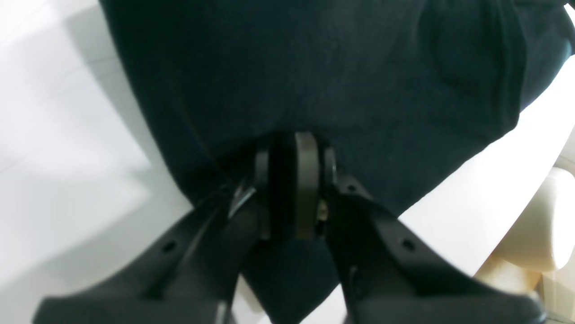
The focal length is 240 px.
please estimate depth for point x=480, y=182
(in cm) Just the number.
20.3

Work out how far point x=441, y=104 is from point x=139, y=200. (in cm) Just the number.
18.6

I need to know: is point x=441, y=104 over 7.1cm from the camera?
yes

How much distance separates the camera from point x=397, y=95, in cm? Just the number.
15.0

